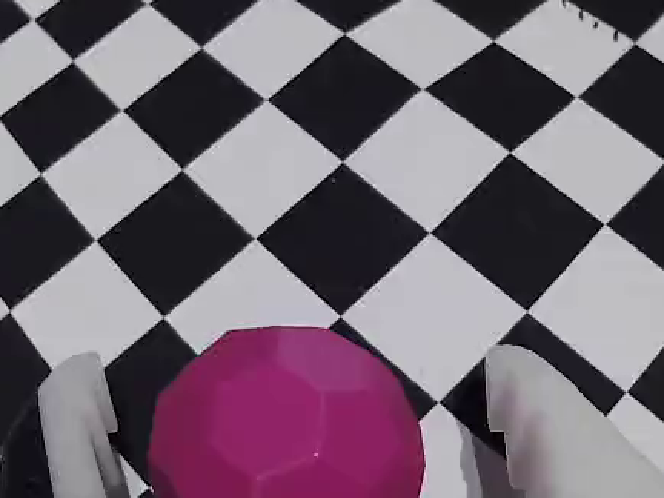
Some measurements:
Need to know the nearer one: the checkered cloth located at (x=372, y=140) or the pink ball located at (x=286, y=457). pink ball
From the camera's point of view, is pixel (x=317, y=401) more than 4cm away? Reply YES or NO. YES
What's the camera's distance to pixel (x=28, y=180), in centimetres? 14.7
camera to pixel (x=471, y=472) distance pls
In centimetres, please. 11.5
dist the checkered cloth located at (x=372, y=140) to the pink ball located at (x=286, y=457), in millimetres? 72
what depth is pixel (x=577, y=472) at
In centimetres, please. 8.3
